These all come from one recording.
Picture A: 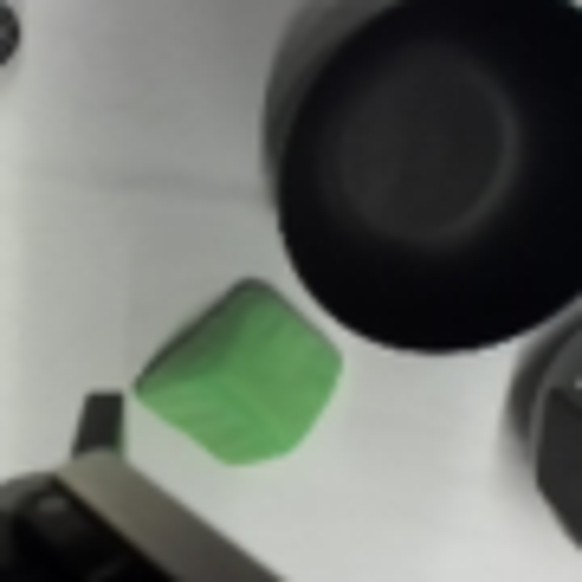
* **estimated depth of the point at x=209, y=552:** 0.087 m
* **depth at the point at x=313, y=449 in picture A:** 0.503 m
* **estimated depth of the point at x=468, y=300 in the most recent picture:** 0.449 m
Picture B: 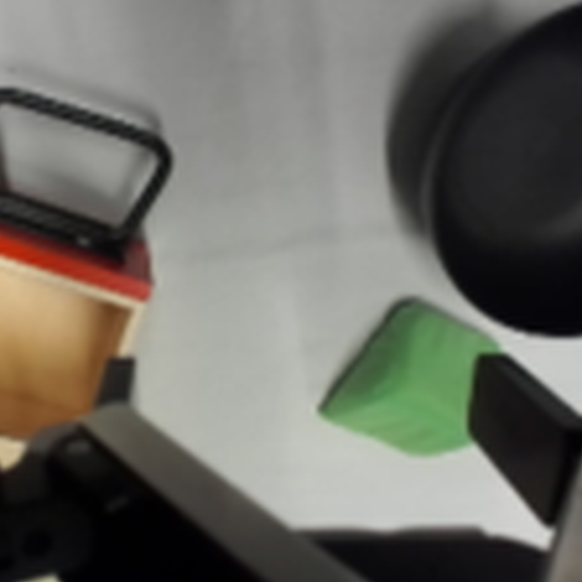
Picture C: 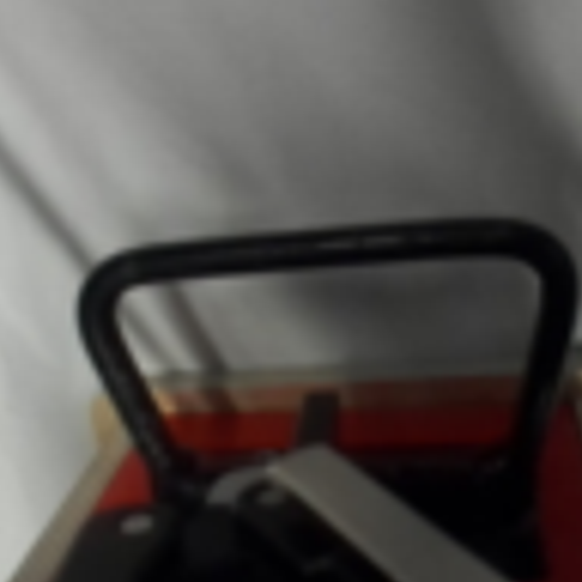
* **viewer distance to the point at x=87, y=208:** 0.204 m
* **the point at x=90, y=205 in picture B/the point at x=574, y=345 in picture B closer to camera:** the point at x=90, y=205 in picture B
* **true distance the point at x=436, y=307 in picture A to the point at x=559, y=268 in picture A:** 0.065 m
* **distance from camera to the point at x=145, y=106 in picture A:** 0.411 m
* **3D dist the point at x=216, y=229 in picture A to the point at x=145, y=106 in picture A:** 0.079 m
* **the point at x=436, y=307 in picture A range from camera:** 0.447 m
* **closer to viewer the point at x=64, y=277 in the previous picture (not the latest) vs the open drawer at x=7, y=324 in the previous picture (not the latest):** the point at x=64, y=277 in the previous picture (not the latest)
